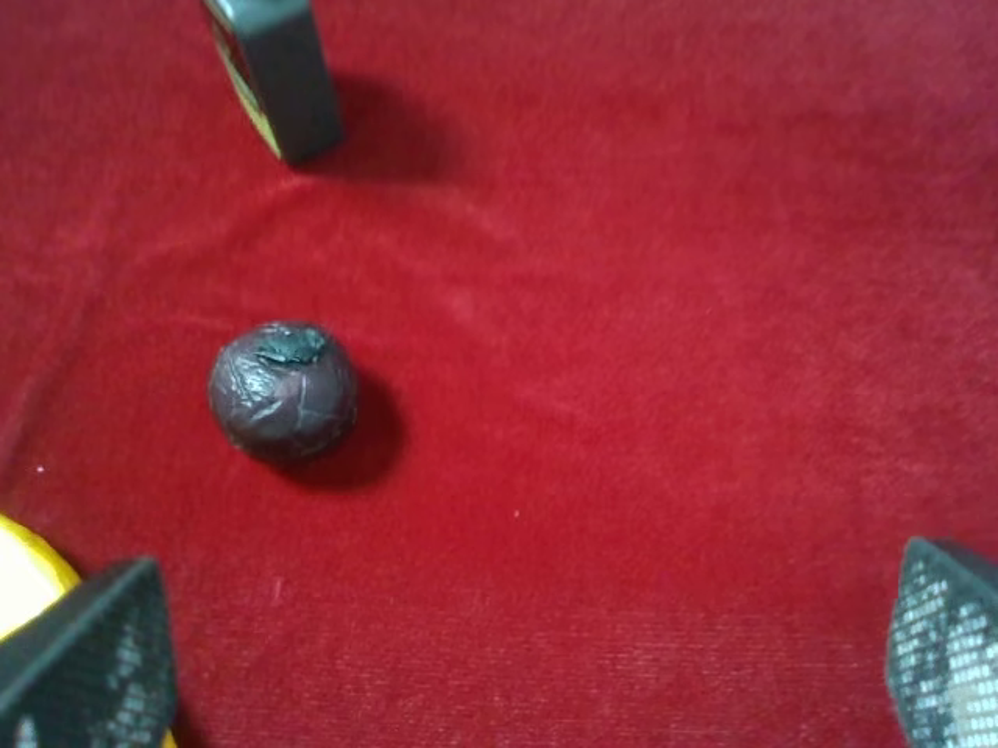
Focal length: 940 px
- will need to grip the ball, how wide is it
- The ball measures 5.7 cm across.
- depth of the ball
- The ball lies at roughly 36.2 cm from the camera.
